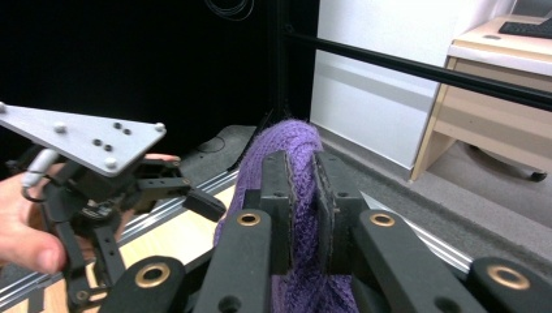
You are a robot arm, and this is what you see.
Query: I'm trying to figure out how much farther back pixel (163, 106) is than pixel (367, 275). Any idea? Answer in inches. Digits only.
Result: 54.7
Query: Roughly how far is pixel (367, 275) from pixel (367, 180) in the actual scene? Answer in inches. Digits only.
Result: 60.2
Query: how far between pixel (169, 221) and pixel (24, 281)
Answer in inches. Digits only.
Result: 9.6
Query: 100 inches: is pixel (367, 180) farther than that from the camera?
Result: No
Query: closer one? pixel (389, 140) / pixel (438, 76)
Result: pixel (438, 76)
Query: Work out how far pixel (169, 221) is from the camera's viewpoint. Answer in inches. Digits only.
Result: 22.7
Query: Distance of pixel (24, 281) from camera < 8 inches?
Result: No
